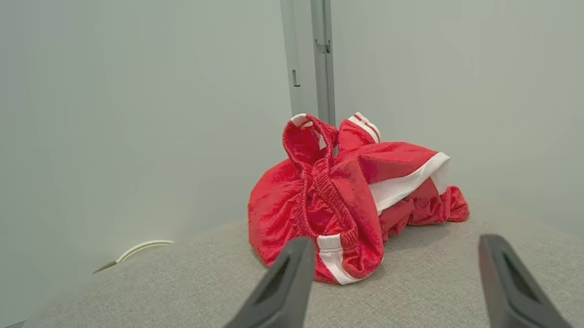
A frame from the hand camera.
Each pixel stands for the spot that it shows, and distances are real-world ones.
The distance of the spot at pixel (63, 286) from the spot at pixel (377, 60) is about eighty-three centimetres.
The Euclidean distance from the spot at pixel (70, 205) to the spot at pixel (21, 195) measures seven centimetres.
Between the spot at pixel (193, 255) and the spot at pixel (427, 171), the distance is twenty-six centimetres.
